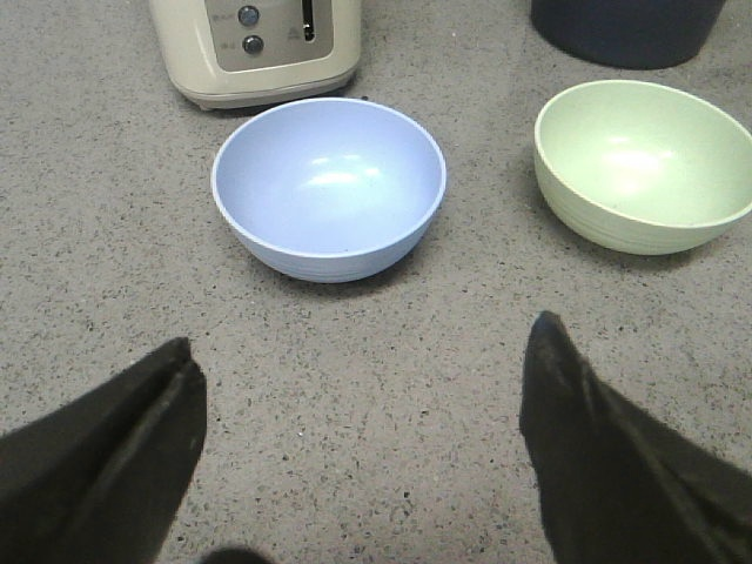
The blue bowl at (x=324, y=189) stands 5.6 cm high.
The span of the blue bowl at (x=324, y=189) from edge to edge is 12.7 cm.
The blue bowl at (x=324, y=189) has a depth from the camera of 38.0 cm.
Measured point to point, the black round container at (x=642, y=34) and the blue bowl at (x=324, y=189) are 30.0 cm apart.
